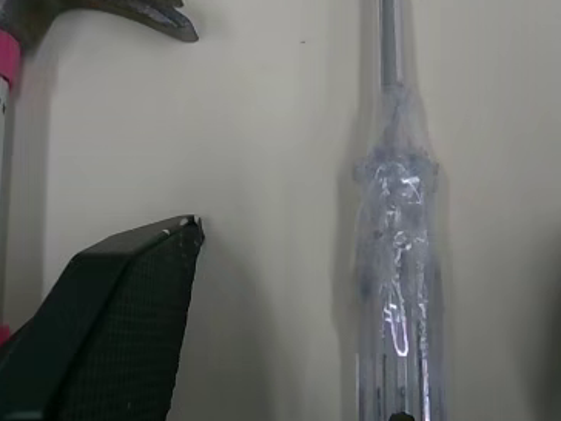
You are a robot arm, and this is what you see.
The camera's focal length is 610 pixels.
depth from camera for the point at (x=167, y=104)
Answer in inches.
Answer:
~4.7 in
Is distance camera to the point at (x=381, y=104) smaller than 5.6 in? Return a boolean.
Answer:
True
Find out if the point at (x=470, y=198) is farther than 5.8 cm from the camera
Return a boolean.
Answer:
True
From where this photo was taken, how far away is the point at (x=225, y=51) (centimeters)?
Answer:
~12.0 cm
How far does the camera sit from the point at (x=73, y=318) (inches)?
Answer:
~2.6 in
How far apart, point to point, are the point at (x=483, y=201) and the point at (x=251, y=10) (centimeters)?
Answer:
~6.0 cm
